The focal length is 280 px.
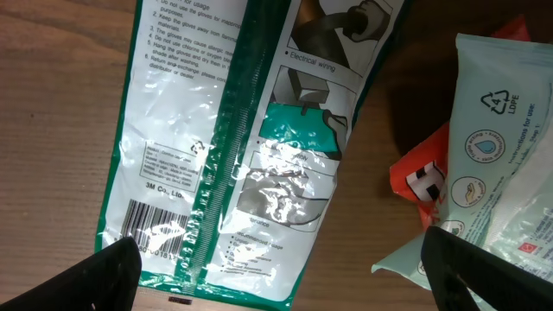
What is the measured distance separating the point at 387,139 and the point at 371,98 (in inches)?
1.12

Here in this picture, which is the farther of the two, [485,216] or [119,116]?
[119,116]

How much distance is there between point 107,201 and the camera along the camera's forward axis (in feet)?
0.551

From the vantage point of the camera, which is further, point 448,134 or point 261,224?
point 261,224

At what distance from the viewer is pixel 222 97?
5.90 inches

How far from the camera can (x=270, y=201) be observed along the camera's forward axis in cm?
16.4

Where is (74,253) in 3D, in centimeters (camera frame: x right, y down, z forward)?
(-13.6, 6.8, 18.9)

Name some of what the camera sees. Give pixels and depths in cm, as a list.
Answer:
- pale wipes pack [501, 155]: 10.7 cm
- orange wrapper [423, 177]: 13.9 cm

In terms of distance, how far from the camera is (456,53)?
16.3cm

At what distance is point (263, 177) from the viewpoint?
6.29 inches

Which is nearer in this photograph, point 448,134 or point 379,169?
point 448,134

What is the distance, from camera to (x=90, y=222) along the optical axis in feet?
0.600

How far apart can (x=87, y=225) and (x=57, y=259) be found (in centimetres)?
3.6

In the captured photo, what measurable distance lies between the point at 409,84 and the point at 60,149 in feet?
0.701

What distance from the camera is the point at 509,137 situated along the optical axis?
0.345ft

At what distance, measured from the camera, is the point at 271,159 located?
0.156 m

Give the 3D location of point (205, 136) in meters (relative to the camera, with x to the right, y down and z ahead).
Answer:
(-0.038, -0.010, 0.157)

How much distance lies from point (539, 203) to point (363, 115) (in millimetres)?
90
